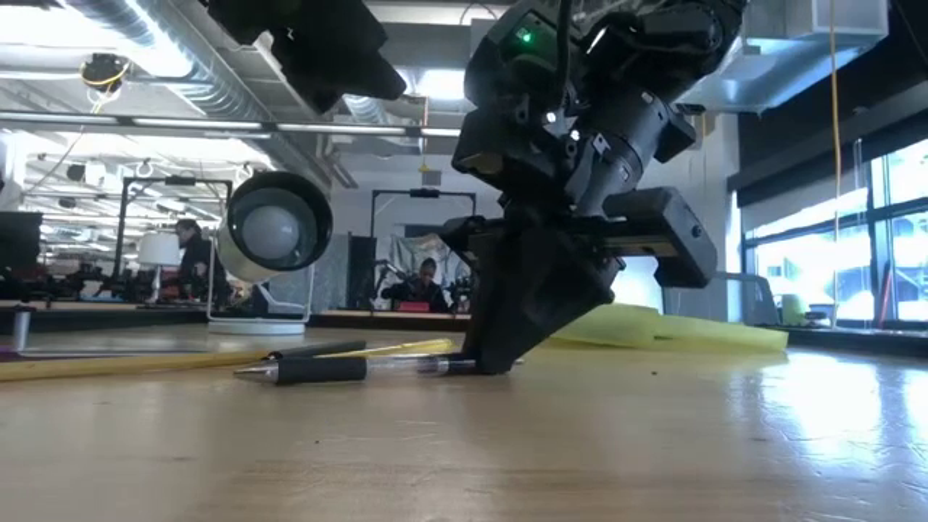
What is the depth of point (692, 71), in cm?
31.0
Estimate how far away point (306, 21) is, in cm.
20.5
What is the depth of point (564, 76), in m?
0.293
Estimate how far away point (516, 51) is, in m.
0.292
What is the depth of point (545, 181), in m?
0.260
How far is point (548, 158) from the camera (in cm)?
24.6
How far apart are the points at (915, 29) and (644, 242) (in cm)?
37.0
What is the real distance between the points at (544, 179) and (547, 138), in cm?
2.8
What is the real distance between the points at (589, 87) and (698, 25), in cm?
7.2
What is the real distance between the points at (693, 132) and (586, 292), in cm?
14.4
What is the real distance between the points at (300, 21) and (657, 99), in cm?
21.8
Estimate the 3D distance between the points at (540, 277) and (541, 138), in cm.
7.1
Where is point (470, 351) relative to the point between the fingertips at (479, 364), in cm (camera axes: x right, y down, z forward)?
-0.5, -0.6, 0.5
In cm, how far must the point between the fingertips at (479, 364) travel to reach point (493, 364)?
1.1
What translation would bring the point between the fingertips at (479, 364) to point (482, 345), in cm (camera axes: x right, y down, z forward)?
0.2, -0.9, 0.9
